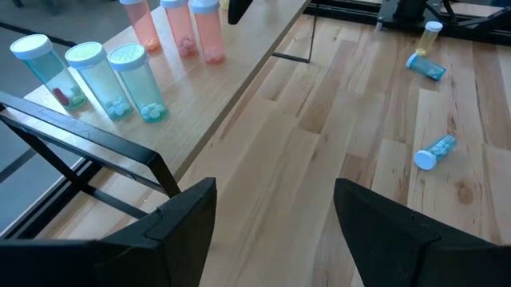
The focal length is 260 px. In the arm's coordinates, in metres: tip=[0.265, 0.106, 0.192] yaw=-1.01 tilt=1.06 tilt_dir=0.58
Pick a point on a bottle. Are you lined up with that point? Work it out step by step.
Bottle: pixel (33, 47)
Going straight down, the gripper lands: below the picture
Error right in the picture ~ -0.182 m
Error up in the picture ~ 0.128 m
Picture right, in the arm's axes = (cos(yaw), sin(yaw)) = (cos(-1.01), sin(-1.01)) = (0.532, -0.847)
Picture up, in the arm's axes = (-sin(yaw), cos(yaw)) = (0.847, 0.532)
Move = error right * picture right + error up * picture up = -0.182 * (0.532, -0.847) + 0.128 * (0.847, 0.532) = (0.012, 0.222) m
Goal = tip + move = (0.265, 0.106) + (0.012, 0.222) = (0.277, 0.328) m
Length of the move = sqrt(0.012**2 + 0.222**2) = 0.222 m
Lined up (within 0.02 m)? 0.222 >= 0.02, so no
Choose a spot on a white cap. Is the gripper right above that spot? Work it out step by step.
White cap: pixel (128, 57)
Going straight down, the gripper lands: below the picture
Error right in the picture ~ -0.106 m
Error up in the picture ~ 0.119 m
Picture right, in the arm's axes = (cos(yaw), sin(yaw)) = (cos(-1.01), sin(-1.01)) = (0.532, -0.847)
Picture up, in the arm's axes = (-sin(yaw), cos(yaw)) = (0.847, 0.532)
Move = error right * picture right + error up * picture up = -0.106 * (0.532, -0.847) + 0.119 * (0.847, 0.532) = (0.044, 0.153) m
Goal = tip + move = (0.265, 0.106) + (0.044, 0.153) = (0.309, 0.259) m
Length of the move = sqrt(0.044**2 + 0.153**2) = 0.159 m
Lined up (within 0.02 m)? 0.159 >= 0.02, so no
